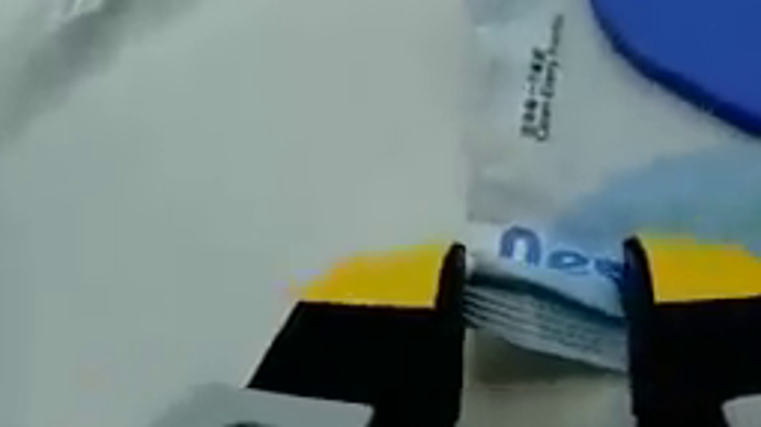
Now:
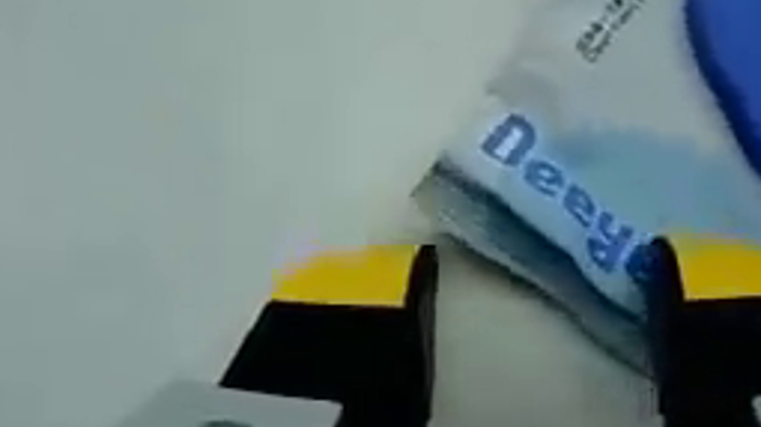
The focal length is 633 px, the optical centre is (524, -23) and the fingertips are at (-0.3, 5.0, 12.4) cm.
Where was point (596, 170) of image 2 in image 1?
[609, 232]
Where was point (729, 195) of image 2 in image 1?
[738, 177]
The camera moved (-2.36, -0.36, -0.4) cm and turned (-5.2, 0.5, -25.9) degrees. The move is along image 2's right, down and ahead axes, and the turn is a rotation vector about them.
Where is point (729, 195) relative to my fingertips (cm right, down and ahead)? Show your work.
Match in image 1: (738, 177)
Lens distortion: too large to triangulate
Estimated depth ≈ 13.1 cm
Right of the camera ≈ 4.6 cm
Down from the camera ≈ 4.9 cm
Offset = (right, down, depth) - fingertips = (4.6, 4.9, 13.1) - (-0.3, 5.0, 12.4) = (4.9, -0.1, 0.7) cm
Between the fingers? maybe
